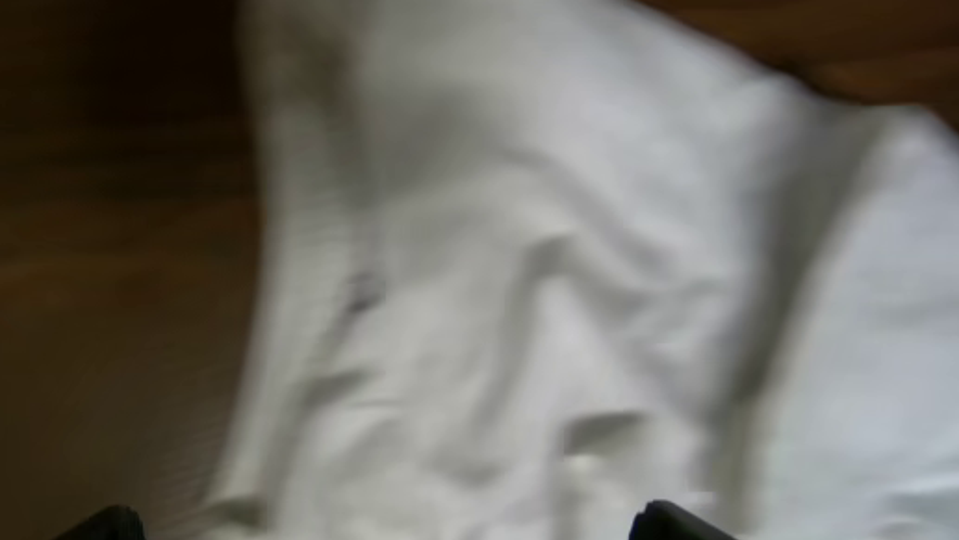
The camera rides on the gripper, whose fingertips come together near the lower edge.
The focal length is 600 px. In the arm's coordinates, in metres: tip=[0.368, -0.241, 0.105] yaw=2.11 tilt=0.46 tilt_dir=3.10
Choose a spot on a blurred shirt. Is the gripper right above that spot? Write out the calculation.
Blurred shirt: pixel (537, 305)
Where the gripper would land: (299, 398)
Error right in the image ≈ 0.086 m
Error up in the image ≈ 0.031 m
Image right, in the arm's axes = (cos(yaw), sin(yaw)) = (cos(2.11), sin(2.11)) = (-0.513, 0.858)
Image up, in the arm's axes = (-sin(yaw), cos(yaw)) = (-0.858, -0.513)
Move = error right * image right + error up * image up = 0.086 * (-0.513, 0.858) + 0.031 * (-0.858, -0.513) = (-0.071, 0.058) m
Target = tip + move = (0.368, -0.241) + (-0.071, 0.058) = (0.297, -0.183) m
Length of the move = sqrt((-0.071)^2 + 0.058^2) = 0.092 m
Lined up (within 0.02 m)? 0.092 >= 0.02, so no
